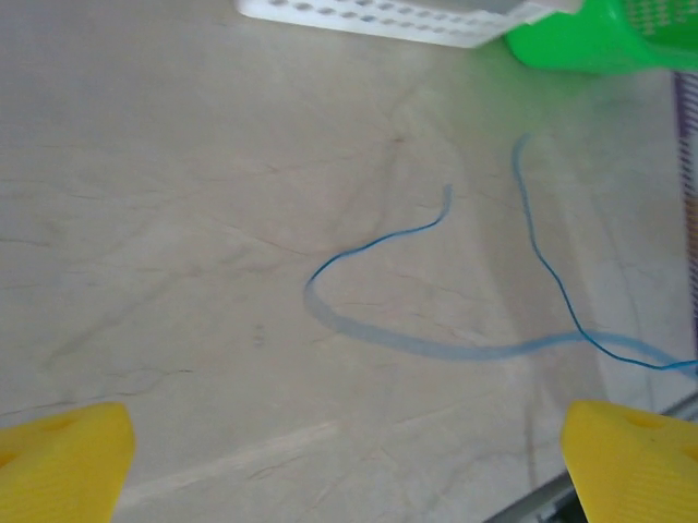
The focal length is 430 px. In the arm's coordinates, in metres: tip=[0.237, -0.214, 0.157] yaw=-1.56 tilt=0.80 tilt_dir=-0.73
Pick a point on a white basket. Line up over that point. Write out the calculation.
White basket: pixel (404, 21)
Spot straight below the gripper: (182, 362)
Error right in the image ≈ 0.113 m
Error up in the image ≈ 0.197 m
Image right, in the arm's axes = (cos(yaw), sin(yaw)) = (cos(-1.56), sin(-1.56)) = (0.011, -1.000)
Image up, in the arm's axes = (-sin(yaw), cos(yaw)) = (1.000, 0.011)
Move = error right × image right + error up × image up = 0.113 × (0.011, -1.000) + 0.197 × (1.000, 0.011) = (0.198, -0.111) m
Target = tip + move = (0.237, -0.214) + (0.198, -0.111) = (0.435, -0.325) m
Distance to move = √(0.198² + (-0.111)²) = 0.227 m
Lined up before the move (within 0.02 m)? 0.227 ≥ 0.02, so no
